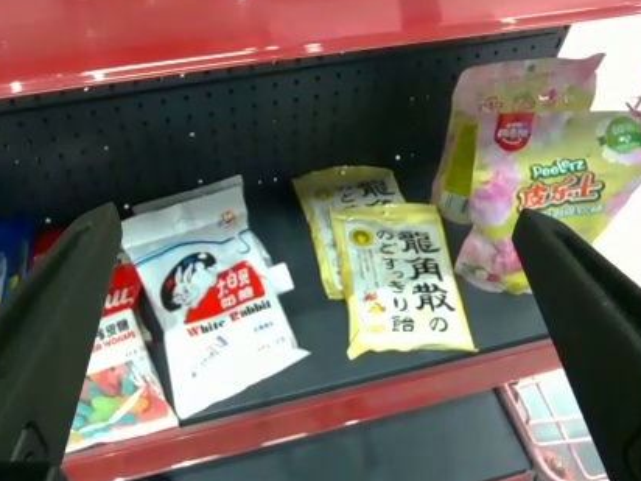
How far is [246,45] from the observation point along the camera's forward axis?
18.0 centimetres

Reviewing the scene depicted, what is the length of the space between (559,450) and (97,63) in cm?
93.2

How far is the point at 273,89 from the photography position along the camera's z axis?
582 mm

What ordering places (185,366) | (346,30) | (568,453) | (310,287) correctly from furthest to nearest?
1. (568,453)
2. (310,287)
3. (185,366)
4. (346,30)

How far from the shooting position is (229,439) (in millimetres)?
485

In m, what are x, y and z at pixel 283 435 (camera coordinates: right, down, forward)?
(-0.037, 0.193, 0.502)

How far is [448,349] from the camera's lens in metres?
0.54

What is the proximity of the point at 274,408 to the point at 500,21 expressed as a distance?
0.40m

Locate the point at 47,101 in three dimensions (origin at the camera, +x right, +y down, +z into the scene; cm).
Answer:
(-28.1, -14.3, 50.7)

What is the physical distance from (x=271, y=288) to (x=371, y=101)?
267 mm

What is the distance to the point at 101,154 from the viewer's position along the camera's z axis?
567 millimetres

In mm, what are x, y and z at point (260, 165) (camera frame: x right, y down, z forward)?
(-77, -94, 647)

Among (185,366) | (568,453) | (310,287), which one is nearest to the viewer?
(185,366)

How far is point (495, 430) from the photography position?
0.90 m

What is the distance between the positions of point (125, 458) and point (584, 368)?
45.7 cm

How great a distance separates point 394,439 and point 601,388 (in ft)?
2.73

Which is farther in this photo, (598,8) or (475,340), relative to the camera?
(475,340)

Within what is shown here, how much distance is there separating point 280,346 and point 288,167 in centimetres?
25.1

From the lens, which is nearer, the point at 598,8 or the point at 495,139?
the point at 598,8

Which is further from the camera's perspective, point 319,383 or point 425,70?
point 425,70

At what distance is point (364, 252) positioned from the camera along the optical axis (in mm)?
578

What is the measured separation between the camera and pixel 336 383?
509mm

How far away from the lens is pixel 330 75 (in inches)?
23.33
